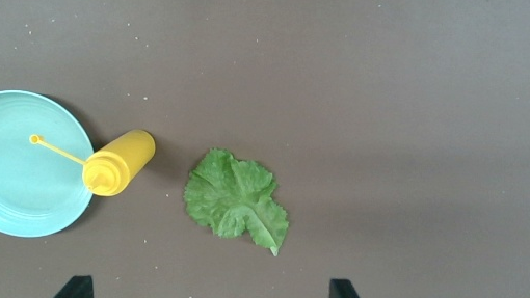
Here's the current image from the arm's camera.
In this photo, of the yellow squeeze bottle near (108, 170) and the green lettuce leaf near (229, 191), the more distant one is the green lettuce leaf.
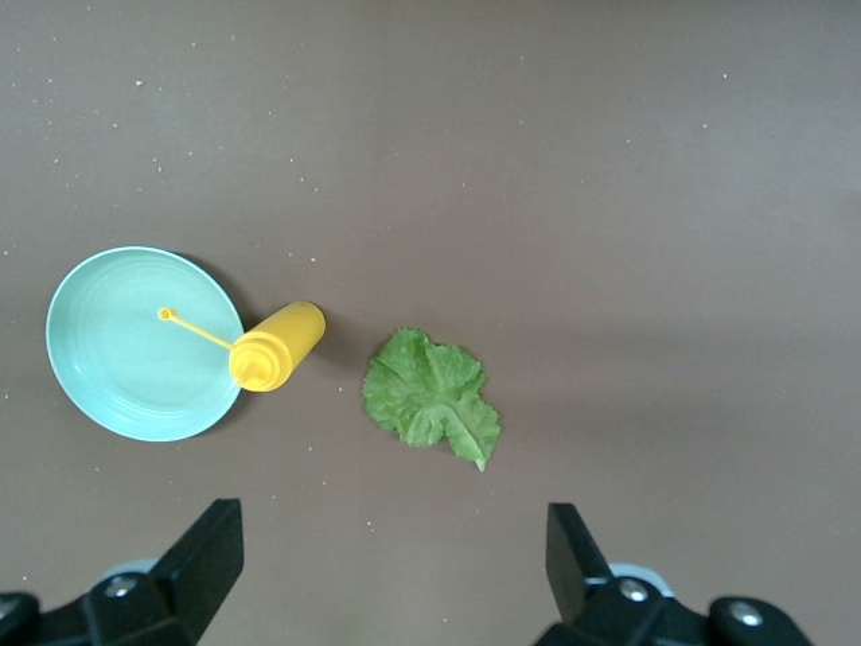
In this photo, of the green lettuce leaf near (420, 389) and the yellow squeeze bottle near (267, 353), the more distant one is the green lettuce leaf.
